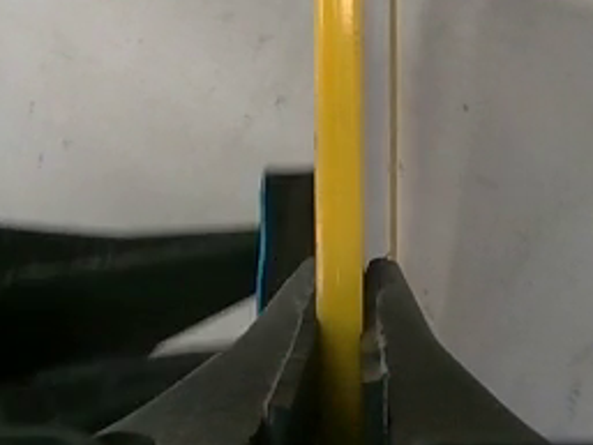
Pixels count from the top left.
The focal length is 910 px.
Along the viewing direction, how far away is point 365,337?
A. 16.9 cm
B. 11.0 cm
B. 11.0 cm
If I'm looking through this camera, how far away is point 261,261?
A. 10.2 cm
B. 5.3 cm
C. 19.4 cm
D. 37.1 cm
C. 19.4 cm
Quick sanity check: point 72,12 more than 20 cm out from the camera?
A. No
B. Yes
B. Yes
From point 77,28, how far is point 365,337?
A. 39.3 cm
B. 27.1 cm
A. 39.3 cm
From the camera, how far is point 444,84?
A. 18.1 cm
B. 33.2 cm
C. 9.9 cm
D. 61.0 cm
B. 33.2 cm
